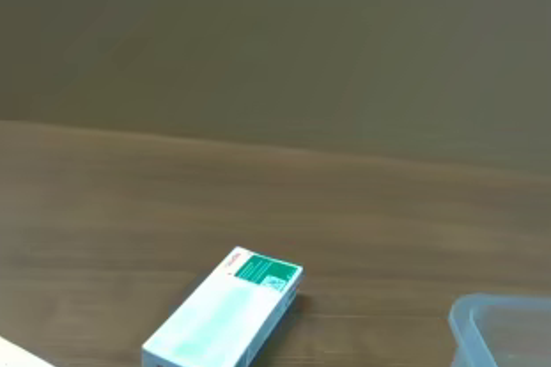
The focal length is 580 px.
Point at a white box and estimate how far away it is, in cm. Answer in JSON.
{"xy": [199, 353], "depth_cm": 30.5}
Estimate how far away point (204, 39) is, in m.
0.560
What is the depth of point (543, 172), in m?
0.659
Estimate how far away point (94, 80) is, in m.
0.575
